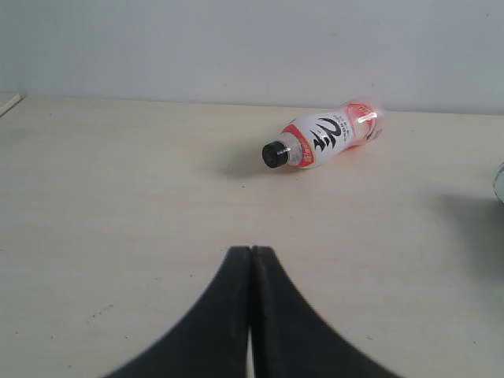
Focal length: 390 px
[request] Find the true width of the pink bottle at <327, 134>.
[reply] 5.8 centimetres
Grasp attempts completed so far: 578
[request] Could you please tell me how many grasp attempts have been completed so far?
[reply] 578 grasp attempts
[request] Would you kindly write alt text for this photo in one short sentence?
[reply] A bottle with a red and white label lies on its side on a pale tabletop.
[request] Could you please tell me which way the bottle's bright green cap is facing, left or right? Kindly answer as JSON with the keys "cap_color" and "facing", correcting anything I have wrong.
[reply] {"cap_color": "black, not bright green", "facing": "left"}
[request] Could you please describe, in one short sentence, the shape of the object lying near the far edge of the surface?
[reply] It is roughly cylindrical, narrowing towards one end.
